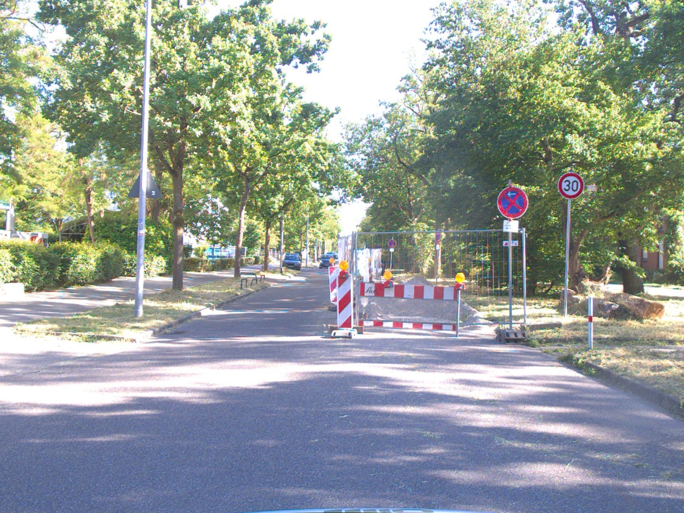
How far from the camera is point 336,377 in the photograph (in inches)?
347

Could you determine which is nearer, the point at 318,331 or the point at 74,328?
the point at 74,328

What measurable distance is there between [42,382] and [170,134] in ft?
49.5

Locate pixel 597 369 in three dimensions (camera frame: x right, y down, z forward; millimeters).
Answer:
(3565, 1503, 9640)

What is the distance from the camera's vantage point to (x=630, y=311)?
16204 mm

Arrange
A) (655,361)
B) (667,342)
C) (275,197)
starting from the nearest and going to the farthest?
(655,361), (667,342), (275,197)

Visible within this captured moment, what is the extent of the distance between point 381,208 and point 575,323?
5078 centimetres

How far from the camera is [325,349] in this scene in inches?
460

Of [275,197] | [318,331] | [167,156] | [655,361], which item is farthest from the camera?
[275,197]

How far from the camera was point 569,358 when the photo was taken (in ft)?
35.9

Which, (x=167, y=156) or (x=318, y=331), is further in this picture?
(x=167, y=156)

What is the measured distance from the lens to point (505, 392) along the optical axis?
8054 millimetres

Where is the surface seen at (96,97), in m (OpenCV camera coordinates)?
(-7.50, -4.64, 21.05)

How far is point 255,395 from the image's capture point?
7764mm

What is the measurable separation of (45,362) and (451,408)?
6.64 metres

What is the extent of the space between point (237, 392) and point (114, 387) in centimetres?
163

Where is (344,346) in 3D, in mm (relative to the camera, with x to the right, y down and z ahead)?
(41, 1476, 11972)

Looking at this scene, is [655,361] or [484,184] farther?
[484,184]

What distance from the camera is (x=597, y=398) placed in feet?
25.6

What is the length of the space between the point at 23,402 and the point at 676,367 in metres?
7.89

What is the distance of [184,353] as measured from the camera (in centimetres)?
1143

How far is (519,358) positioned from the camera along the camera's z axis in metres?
10.9

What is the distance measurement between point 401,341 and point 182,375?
4.80m
